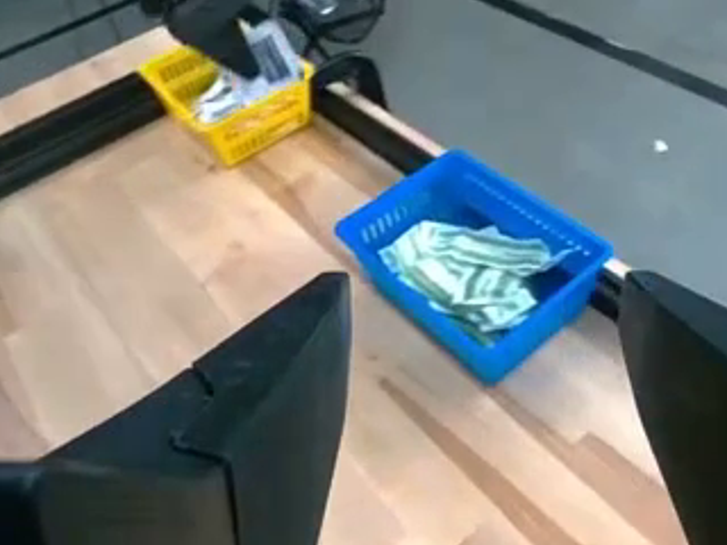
How far is the blue bin located at <455, 191> beyond where the jaws currently end, along the gripper axis? Give it in cm.
Answer: 41.3
